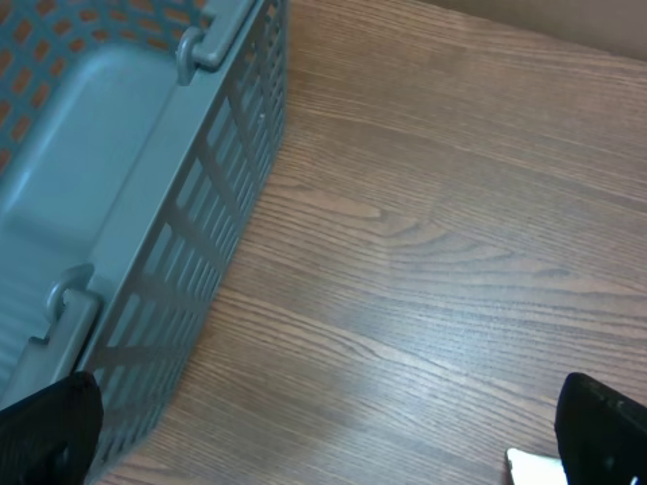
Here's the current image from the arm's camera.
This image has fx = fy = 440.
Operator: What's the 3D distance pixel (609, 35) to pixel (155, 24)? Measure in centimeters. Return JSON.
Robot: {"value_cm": 46.6}
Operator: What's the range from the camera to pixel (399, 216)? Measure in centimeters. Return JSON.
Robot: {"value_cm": 43.5}
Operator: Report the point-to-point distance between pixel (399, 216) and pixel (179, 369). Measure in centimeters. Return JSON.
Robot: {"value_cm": 24.7}
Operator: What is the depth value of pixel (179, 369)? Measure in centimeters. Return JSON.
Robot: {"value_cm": 36.6}
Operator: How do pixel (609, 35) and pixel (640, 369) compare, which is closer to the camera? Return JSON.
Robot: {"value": "pixel (640, 369)"}
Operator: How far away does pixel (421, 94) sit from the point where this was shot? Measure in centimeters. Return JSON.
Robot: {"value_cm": 47.0}
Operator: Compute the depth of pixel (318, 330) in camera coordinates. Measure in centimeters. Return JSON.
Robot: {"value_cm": 40.7}
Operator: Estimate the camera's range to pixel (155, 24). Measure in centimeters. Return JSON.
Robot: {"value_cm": 40.1}
